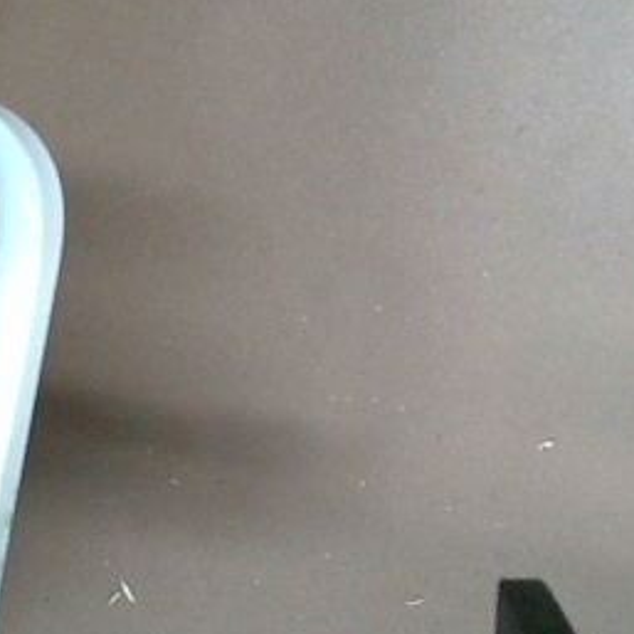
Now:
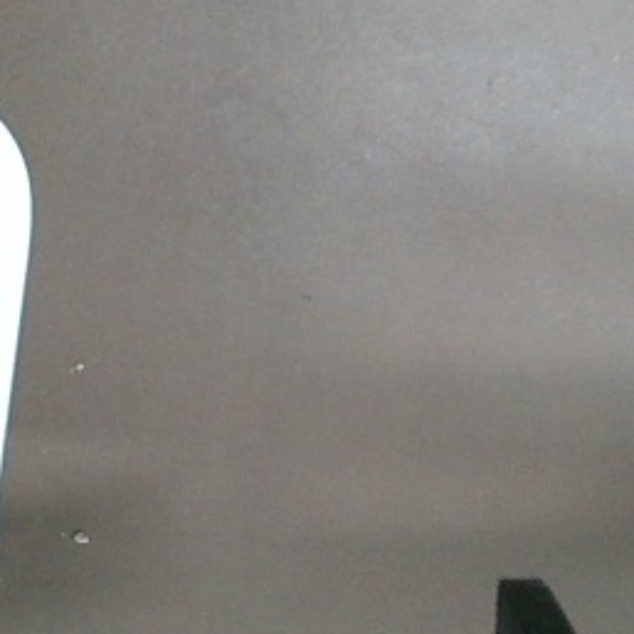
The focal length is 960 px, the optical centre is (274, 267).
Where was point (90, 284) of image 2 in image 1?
[578, 363]
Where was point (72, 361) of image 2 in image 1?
[547, 441]
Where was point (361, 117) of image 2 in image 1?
out of view
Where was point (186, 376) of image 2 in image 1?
out of view
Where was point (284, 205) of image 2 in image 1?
out of view
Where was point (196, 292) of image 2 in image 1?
out of view
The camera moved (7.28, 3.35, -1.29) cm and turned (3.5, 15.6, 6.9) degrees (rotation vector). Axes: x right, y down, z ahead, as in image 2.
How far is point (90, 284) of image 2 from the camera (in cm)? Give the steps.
Same point in image 1: (578, 363)
Lens distortion: small
Corrected for the turn = (578, 363) rotated by (-3.5, -15.6, -6.9) degrees = (321, 396)
Parallax in x = 321 - 90 = 231 px
Pixels from centre = 321 - 274 = 47 px
Depth = (focal length · move right - pixels from centre · move ahead) / parallax = (960 · 7.28 - 47 · (-1.29)) / 231 = (6988.8 - (-60.63)) / 231 = 7049.43 / 231 = 30.5 cm
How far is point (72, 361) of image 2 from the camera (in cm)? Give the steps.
Same point in image 1: (547, 441)
Lens distortion: small
Corrected for the turn = (547, 441) rotated by (-3.5, -15.6, -6.9) degrees = (302, 476)
Parallax in x = 302 - 72 = 230 px
Pixels from centre = 302 - 274 = 28 px
Depth = (focal length · move right - pixels from centre · move ahead) / parallax = (960 · 7.28 - 28 · (-1.29)) / 230 = (6988.8 - (-36.12)) / 230 = 7024.92 / 230 = 30.5 cm
